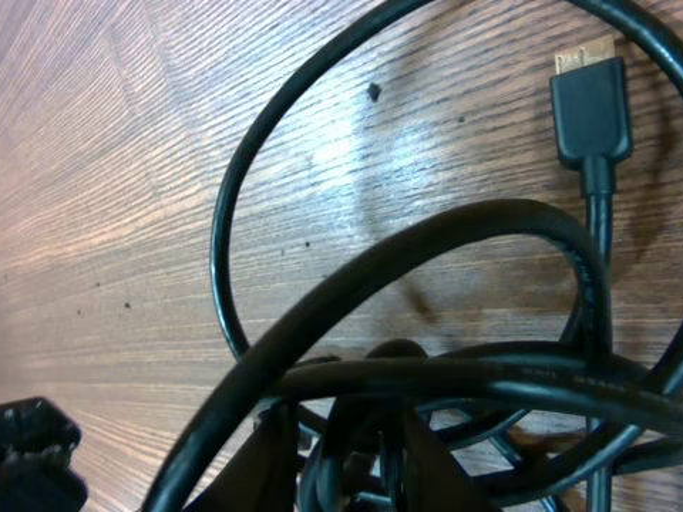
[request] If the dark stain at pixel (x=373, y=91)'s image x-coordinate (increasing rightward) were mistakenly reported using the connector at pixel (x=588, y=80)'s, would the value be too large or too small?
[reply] too large
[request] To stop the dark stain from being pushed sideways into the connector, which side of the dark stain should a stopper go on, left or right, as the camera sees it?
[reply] right
